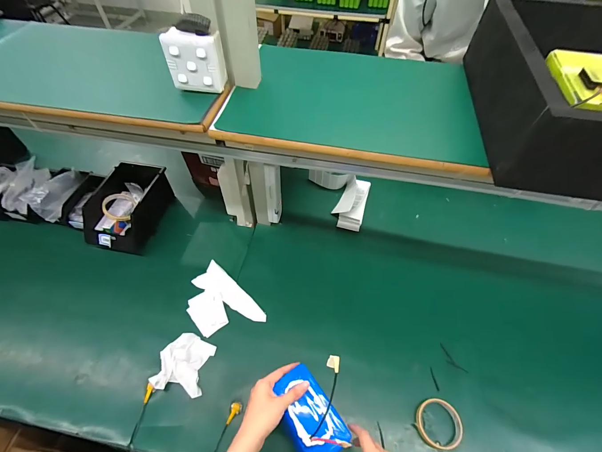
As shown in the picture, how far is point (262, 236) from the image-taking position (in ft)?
2.933

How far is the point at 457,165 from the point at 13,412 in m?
1.023

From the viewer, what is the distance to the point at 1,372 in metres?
0.686

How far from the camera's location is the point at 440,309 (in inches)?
29.64

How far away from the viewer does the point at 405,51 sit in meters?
1.054

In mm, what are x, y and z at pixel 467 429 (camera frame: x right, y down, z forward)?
(355, 435, 630)

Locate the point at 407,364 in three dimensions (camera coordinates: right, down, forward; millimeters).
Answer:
(255, 332, 706)

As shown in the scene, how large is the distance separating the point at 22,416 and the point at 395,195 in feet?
3.687

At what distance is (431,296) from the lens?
0.766 meters

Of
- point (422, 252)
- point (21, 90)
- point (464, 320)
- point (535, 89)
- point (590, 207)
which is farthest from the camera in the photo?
point (422, 252)

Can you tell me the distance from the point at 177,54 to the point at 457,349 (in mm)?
852

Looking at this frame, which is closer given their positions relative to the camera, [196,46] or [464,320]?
[196,46]

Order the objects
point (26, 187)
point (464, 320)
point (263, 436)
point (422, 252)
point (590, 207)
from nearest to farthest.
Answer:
point (263, 436)
point (590, 207)
point (464, 320)
point (422, 252)
point (26, 187)

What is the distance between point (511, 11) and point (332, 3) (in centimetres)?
234.2

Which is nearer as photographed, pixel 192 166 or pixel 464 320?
pixel 464 320

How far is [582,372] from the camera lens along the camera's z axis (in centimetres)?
70.6

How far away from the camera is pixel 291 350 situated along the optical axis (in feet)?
2.378

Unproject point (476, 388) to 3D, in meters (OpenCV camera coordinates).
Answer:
(0.401, 0.371, 0.674)

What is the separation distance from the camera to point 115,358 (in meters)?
0.700

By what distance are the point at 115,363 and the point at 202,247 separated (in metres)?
0.346

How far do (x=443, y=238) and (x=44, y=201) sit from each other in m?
1.273

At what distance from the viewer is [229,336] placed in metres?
0.715
